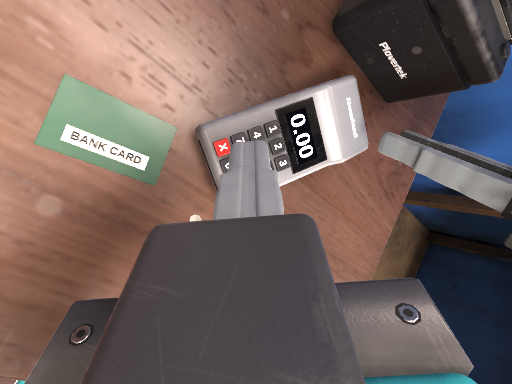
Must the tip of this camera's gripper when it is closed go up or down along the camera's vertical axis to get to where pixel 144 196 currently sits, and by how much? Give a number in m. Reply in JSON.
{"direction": "down", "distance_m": 0.027}

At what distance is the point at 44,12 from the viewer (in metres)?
0.187

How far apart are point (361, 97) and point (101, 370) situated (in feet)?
1.274

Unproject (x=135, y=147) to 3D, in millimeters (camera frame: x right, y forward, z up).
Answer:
(-98, 225, 36)

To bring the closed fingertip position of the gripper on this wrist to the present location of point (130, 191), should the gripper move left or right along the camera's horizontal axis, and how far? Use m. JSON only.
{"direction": "left", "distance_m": 0.099}

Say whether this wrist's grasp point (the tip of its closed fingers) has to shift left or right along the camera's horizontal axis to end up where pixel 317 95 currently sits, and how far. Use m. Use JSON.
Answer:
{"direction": "right", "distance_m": 0.062}

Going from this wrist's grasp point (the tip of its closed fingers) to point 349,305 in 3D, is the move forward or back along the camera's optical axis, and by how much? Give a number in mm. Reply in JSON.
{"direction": "back", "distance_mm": 109}

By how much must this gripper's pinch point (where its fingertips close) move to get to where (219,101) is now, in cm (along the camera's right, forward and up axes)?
(-3.0, 9.2, 6.1)

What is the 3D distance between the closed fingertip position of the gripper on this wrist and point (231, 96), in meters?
0.120

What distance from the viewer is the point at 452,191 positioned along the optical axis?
1.075 metres

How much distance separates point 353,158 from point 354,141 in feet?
0.278

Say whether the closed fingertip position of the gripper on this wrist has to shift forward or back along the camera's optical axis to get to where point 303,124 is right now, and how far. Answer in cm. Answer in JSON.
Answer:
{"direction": "forward", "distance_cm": 9.7}

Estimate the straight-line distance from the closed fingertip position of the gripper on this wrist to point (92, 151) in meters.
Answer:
0.127

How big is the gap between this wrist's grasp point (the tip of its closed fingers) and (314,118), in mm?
126

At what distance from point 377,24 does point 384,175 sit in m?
0.200

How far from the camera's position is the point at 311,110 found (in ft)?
0.868

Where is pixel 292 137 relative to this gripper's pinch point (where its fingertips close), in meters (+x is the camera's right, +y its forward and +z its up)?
(0.038, 0.095, 0.028)

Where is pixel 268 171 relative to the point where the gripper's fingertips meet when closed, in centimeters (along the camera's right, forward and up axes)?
(0.9, -3.8, -1.3)

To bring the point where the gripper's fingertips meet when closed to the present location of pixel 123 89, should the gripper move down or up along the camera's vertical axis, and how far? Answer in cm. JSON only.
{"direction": "up", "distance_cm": 5.7}

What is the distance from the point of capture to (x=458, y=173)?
18.7 cm
